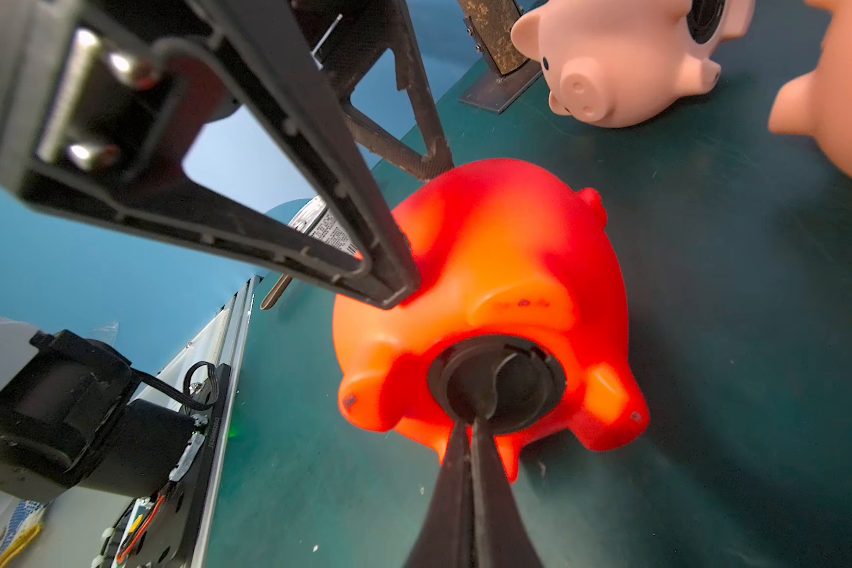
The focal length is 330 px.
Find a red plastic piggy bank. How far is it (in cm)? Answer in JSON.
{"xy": [503, 343], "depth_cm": 8.8}
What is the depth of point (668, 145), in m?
0.20
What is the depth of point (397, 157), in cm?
17.1
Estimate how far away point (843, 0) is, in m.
0.10
